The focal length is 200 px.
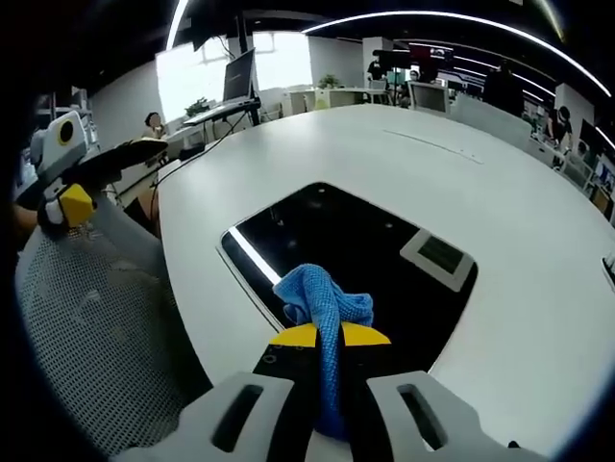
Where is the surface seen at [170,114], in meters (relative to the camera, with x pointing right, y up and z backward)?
(-3.151, 2.469, -2.807)

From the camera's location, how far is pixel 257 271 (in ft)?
0.546

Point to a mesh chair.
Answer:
(96,327)

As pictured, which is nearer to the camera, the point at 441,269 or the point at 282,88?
the point at 441,269

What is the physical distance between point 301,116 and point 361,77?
6407 millimetres

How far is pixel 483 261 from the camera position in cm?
15.1

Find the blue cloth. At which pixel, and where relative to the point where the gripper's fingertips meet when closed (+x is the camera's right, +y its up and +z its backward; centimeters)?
(323,303), offset (-1.0, 1.5, 1.8)

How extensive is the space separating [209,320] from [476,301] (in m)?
0.221

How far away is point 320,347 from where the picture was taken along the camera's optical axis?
0.084 metres

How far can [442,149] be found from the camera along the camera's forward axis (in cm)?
39.2

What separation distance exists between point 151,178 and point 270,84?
351.0 cm

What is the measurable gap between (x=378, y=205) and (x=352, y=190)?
46 millimetres

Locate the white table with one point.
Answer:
[519,192]

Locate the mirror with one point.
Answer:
[365, 250]

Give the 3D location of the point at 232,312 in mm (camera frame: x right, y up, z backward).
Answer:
(-71, -65, -141)

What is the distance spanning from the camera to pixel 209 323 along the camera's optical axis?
13.3cm

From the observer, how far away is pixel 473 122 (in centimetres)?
70.0

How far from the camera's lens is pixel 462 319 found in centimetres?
11.5

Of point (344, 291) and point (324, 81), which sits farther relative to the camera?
point (324, 81)

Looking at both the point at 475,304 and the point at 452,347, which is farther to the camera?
the point at 475,304

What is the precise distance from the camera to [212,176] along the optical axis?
1.147 ft
